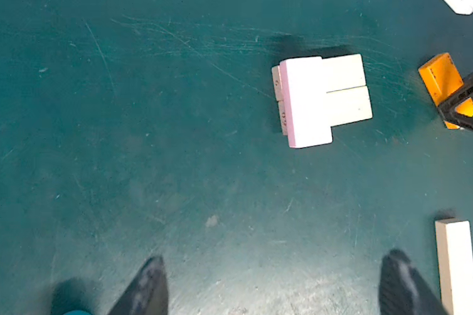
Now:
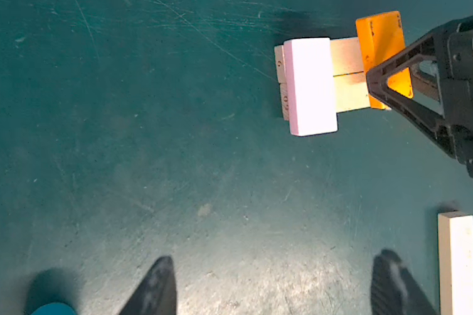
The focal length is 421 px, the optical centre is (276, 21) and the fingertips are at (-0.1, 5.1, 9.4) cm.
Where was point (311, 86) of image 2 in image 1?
[306, 102]
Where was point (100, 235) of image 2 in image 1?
[116, 246]
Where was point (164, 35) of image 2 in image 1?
[171, 61]
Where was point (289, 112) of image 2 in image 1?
[287, 127]
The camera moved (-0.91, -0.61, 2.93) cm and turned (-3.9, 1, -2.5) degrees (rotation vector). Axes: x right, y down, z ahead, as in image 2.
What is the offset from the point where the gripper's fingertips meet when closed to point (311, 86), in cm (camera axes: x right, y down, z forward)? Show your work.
In image 1: (306, 102)
Lens distortion: small
With the camera's turn undone = (306, 102) rotated by (3.9, -1, 2.5) degrees = (295, 74)
Disparity in x = 295 - 311 = -16 px
Pixels from centre = 295 - 276 = 19 px
Depth = (focal length · move right - pixels from centre · move ahead) / disparity = (421 · (-0.91) - 19 · 2.93) / (-16) = (-383.11 - 55.67) / (-16) = -438.78 / (-16) = 27.4 cm
Right of the camera ≈ 2.3 cm
Down from the camera ≈ 3.9 cm
From the fingertips = (right, down, depth) - fingertips = (2.3, 3.9, 27.4) - (-0.1, 5.1, 9.4) = (2.4, -1.2, 18.0) cm
Between the fingers? no
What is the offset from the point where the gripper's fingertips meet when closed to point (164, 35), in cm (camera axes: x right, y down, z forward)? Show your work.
In image 1: (171, 61)
Lens distortion: small
With the camera's turn undone = (171, 61) rotated by (3.9, -1, 2.5) degrees = (163, 28)
Disparity in y = 28 - 35 = -7 px, too small to triangulate
Depth ≈ 27.7 cm
Right of the camera = (x - centre x) · depth / focal length = (164 - 276) · 27.7 / 421 = -7.4 cm
Down from the camera = (y - centre y) · depth / focal length = (35 - 21) · 27.7 / 421 = 0.9 cm
From the fingertips = (right, down, depth) - fingertips = (-7.4, 0.9, 27.7) - (-0.1, 5.1, 9.4) = (-7.3, -4.2, 18.3) cm
Between the fingers? no
